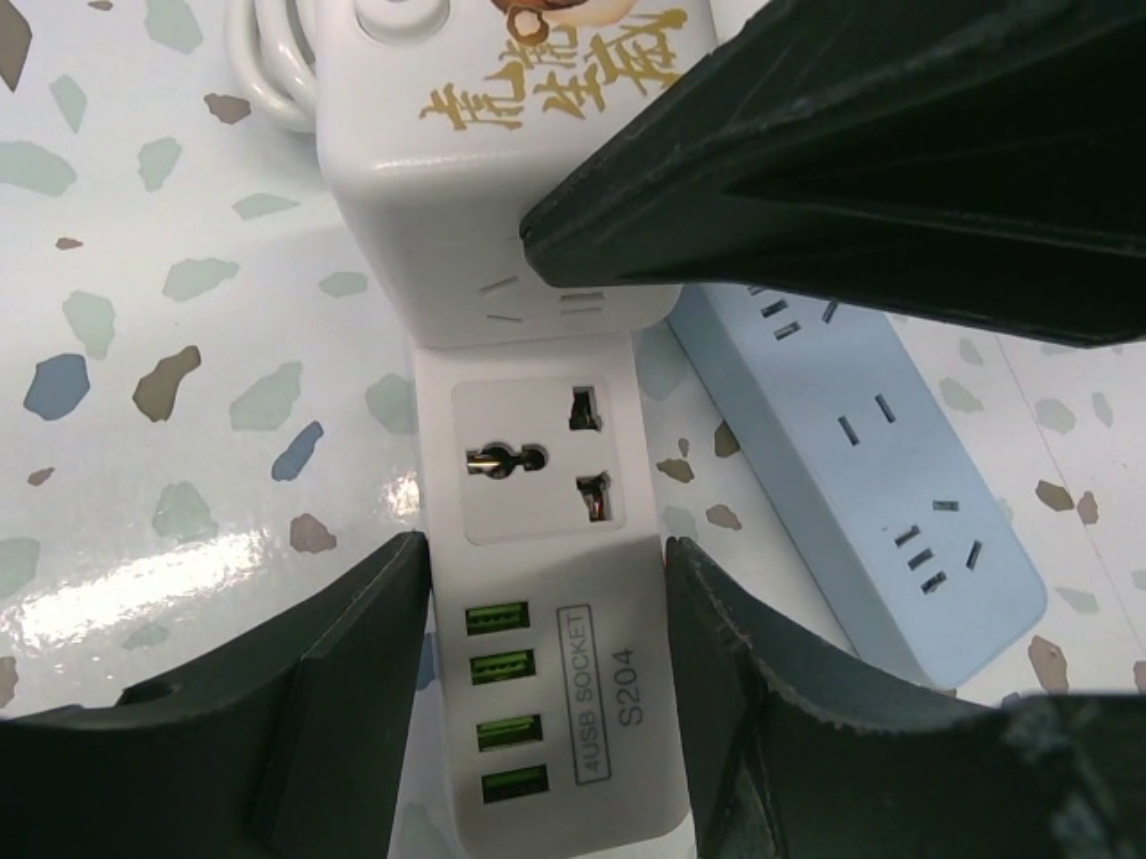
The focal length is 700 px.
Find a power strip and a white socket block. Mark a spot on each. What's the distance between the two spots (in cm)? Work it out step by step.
Power strip: pixel (924, 573), depth ≈ 16.8 cm
White socket block: pixel (455, 124), depth ≈ 9.0 cm
Offset across the image ≈ 12.3 cm
Depth offset = 16.8 − 9.0 = 7.8 cm
Total distance = √(offset across the image² + depth offset²) = √(12.3² + 7.8²) = 14.6 cm
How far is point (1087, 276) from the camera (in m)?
0.08
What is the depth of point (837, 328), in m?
0.18
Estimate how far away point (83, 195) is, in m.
0.17
